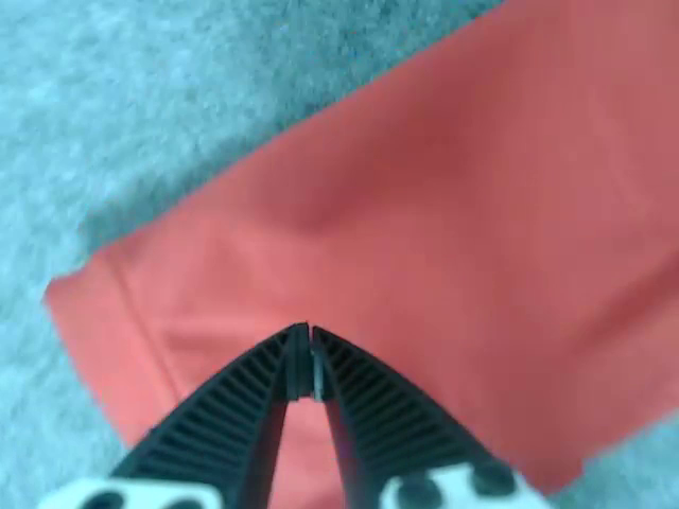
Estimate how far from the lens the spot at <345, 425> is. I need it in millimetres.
Estimated at 93 millimetres.
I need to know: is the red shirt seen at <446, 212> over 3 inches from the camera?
Yes
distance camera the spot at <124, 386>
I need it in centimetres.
Close to 18.3 centimetres.
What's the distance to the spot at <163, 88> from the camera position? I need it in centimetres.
Roughly 16.3 centimetres.
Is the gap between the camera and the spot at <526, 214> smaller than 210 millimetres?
Yes
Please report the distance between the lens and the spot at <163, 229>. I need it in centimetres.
16.9 centimetres or so.
